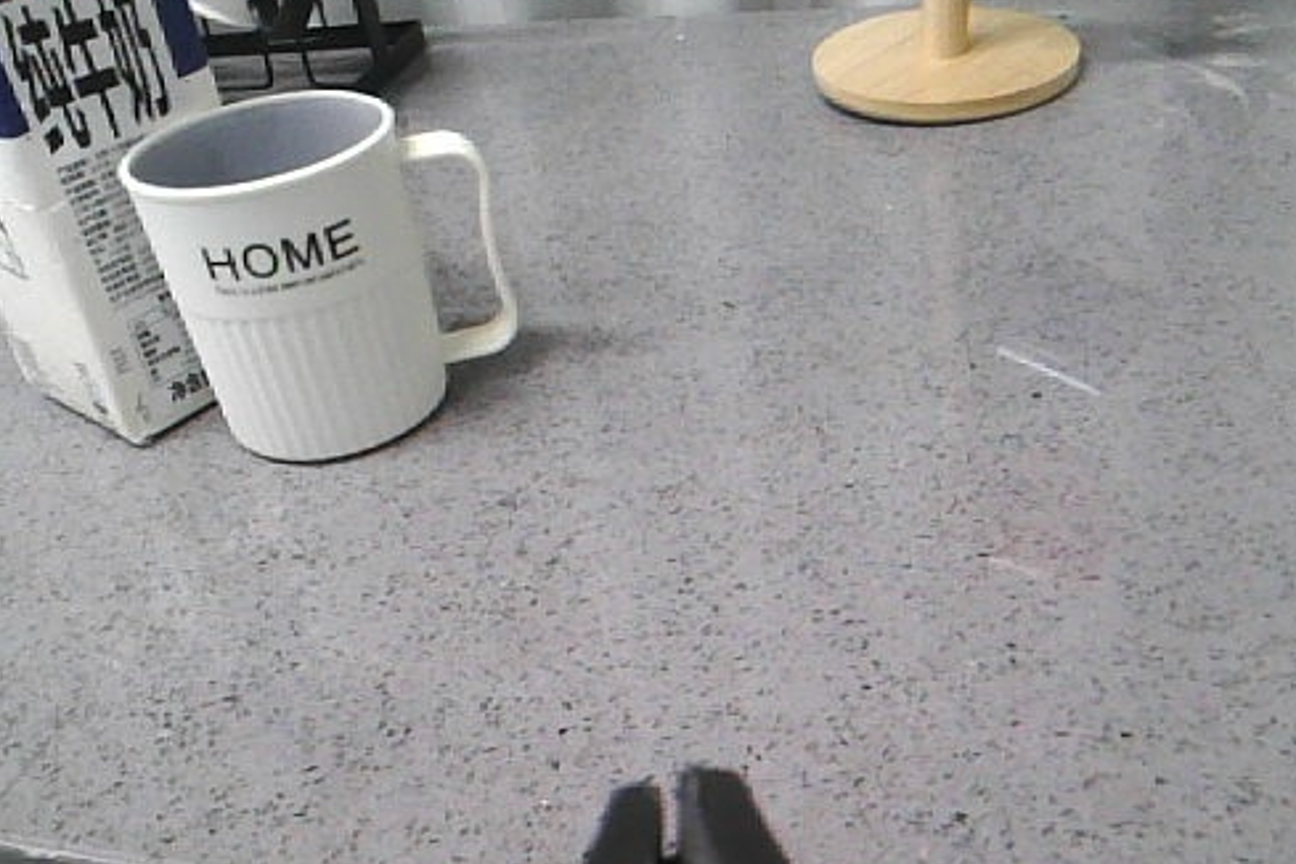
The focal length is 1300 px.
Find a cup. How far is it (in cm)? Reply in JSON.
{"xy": [271, 208], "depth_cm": 37.4}
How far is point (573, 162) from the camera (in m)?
0.619
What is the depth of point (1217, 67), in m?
0.615
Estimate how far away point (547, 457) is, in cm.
41.6
